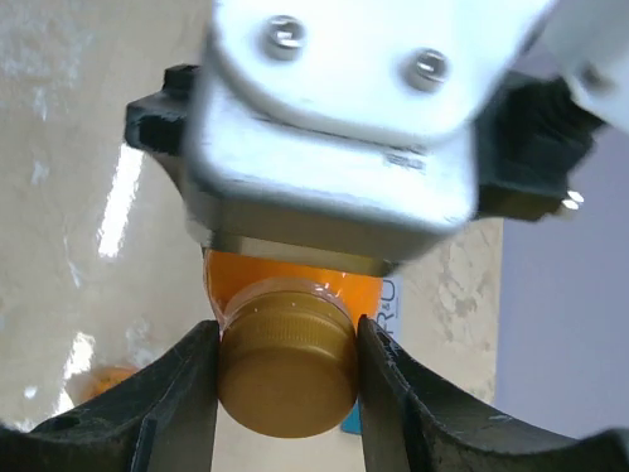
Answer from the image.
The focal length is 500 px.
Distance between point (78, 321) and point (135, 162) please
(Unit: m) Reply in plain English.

Measured in 3D, the distance from point (78, 321) to point (135, 162) is 0.156 m.

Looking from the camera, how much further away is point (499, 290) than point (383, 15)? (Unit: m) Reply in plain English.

The range offset of point (499, 290) beyond point (383, 15) is 0.680 m.

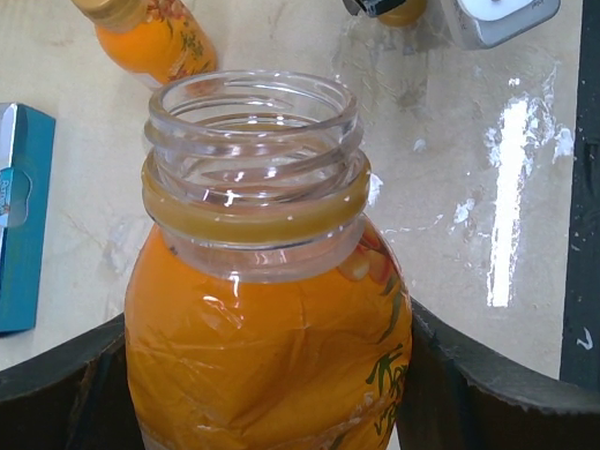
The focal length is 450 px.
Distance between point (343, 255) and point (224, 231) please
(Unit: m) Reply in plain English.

Measured in 3D, the distance from point (343, 255) to point (224, 231) is 0.023 m.

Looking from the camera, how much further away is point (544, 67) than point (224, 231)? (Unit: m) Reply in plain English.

The range offset of point (544, 67) beyond point (224, 231) is 0.254 m.

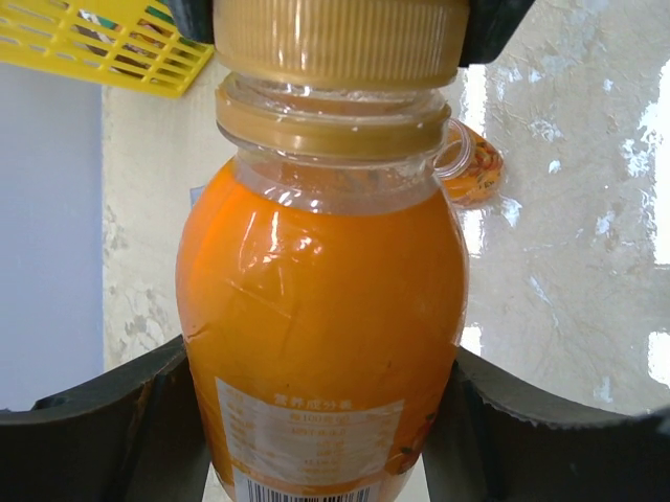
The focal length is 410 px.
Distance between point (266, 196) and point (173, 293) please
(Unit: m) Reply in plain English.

Measured in 3D, the distance from point (266, 196) to point (173, 293) is 0.514 m.

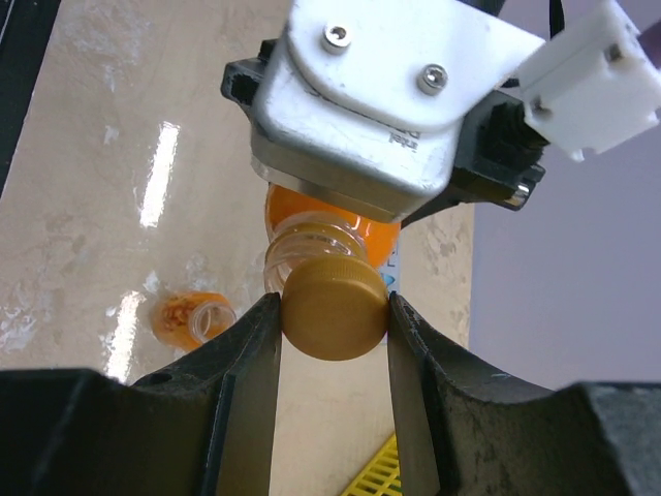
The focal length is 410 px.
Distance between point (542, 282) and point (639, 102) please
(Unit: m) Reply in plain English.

Measured in 3D, the distance from point (542, 282) to point (639, 102) is 0.681 m.

